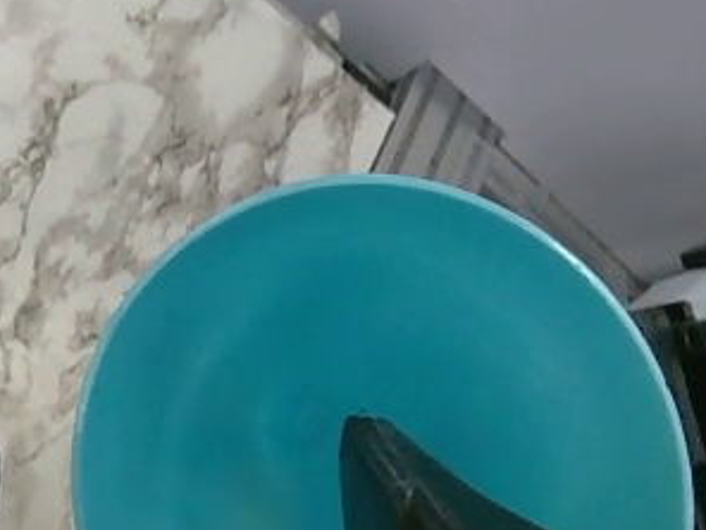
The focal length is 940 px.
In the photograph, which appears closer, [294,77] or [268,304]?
[268,304]

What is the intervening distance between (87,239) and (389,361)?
0.41 metres

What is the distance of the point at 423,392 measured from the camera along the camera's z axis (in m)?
0.16

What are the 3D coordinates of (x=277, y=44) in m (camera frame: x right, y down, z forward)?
(-0.054, -0.153, 0.662)

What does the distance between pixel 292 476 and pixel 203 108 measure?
0.47 meters

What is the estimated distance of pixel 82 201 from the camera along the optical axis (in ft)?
1.76

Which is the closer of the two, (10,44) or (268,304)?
(268,304)

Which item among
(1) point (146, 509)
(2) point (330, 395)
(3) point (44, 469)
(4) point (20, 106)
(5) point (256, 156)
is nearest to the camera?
(1) point (146, 509)

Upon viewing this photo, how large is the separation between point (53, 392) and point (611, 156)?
1.542 ft

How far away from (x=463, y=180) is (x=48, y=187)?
34.1 centimetres

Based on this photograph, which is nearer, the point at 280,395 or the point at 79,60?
the point at 280,395

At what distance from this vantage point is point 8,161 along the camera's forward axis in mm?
514

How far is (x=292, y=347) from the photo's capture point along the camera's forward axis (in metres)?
0.16

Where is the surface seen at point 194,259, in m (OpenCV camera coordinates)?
(-0.024, -0.001, 0.139)

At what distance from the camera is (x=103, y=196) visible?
54.8cm

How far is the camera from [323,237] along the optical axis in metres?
0.15

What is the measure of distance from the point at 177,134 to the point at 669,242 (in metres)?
0.44

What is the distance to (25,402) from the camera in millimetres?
488

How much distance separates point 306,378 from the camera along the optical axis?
0.16 m

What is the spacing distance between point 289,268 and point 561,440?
5.0cm

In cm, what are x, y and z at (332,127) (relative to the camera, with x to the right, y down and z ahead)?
(-1.6, -9.7, 67.7)

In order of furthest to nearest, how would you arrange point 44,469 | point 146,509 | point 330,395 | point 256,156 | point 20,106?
point 256,156, point 20,106, point 44,469, point 330,395, point 146,509

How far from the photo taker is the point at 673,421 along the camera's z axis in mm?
136
